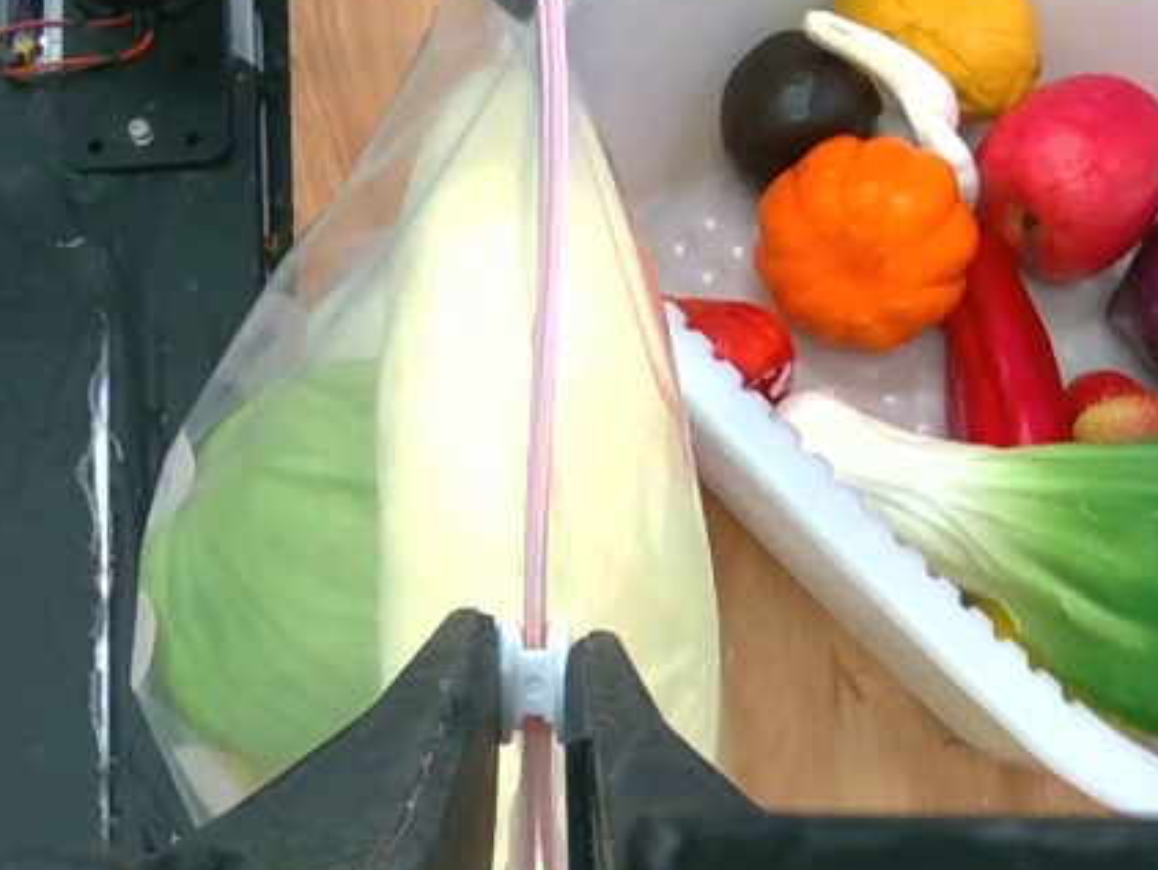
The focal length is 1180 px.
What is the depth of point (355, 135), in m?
0.508
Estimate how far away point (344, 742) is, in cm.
10.4
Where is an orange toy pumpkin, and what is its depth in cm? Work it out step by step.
Position in the image: (863, 220)
Opposite edges: (761, 206), (962, 273)
Size in the image = √((962 - 761)² + (273 - 206)²) = 212 px
True size ≈ 7.7 cm
Distance from the camera = focal length · true size / size in the image = 1180 · 7.7 / 212 = 42.9 cm
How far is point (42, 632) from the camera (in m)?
0.439
